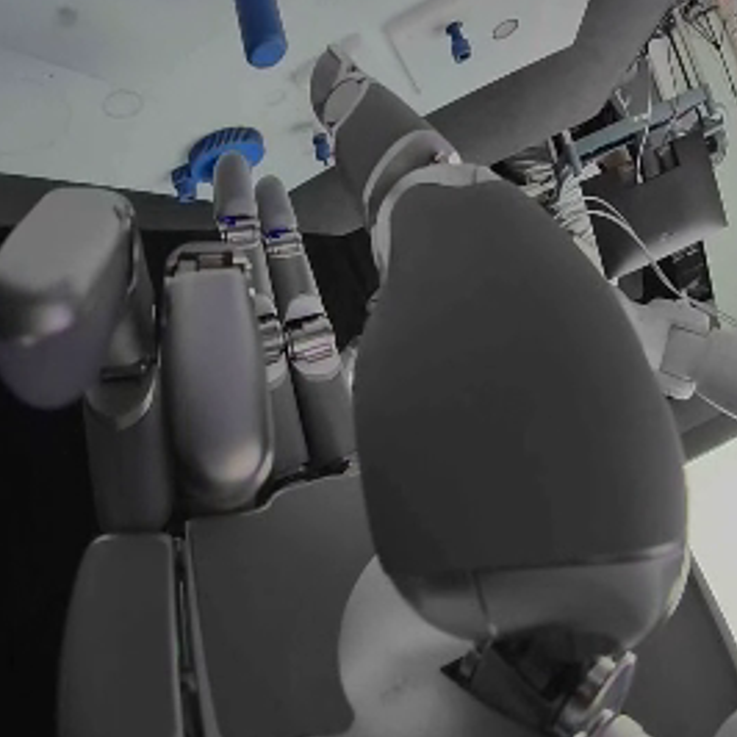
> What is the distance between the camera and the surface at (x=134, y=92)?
0.154 m
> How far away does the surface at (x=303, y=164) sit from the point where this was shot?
0.343 m
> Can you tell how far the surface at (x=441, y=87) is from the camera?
0.276 m
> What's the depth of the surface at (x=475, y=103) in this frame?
0.353 m
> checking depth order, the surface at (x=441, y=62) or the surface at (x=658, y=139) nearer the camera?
the surface at (x=441, y=62)
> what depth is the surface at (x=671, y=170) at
1.084 m
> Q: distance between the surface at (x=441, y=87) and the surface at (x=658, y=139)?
1.453 m
